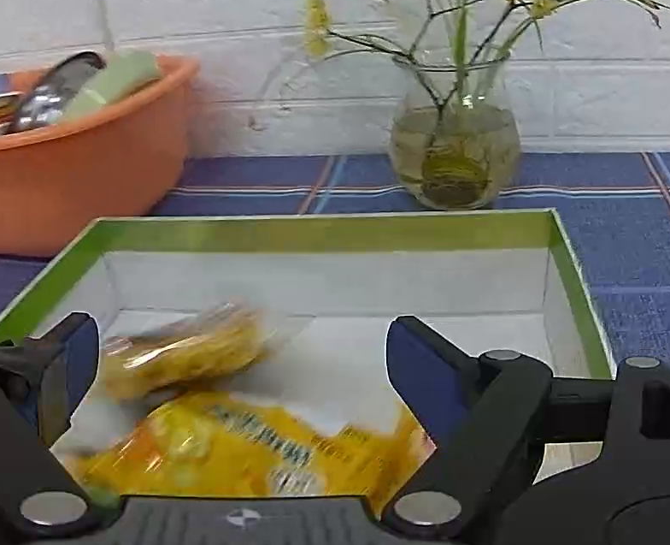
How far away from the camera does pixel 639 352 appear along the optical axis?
329 mm

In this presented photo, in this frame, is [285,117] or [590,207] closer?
[590,207]

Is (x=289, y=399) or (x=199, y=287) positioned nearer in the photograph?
(x=289, y=399)

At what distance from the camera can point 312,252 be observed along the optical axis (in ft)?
1.20

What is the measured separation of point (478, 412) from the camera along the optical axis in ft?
0.27

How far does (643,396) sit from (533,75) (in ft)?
1.75

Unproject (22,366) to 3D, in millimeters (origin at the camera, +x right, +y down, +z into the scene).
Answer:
(-48, 16, 91)

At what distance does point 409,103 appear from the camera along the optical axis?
1.666ft

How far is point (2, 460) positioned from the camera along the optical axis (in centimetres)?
6.3

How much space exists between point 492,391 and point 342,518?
3.6 centimetres

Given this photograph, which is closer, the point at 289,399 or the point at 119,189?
the point at 289,399

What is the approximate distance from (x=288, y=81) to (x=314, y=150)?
0.08 metres

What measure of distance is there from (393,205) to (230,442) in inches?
12.62

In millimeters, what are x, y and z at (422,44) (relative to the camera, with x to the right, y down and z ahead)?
(73, -178, 479)

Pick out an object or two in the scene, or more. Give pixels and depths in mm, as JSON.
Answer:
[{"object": "green-rimmed white box", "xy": [575, 295], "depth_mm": 284}, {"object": "yellow snack packet", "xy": [261, 453], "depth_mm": 244}, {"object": "orange basin", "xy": [38, 168], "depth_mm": 418}]

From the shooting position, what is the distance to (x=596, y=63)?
1.770 ft

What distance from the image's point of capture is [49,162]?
418 millimetres

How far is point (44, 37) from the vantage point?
638 millimetres
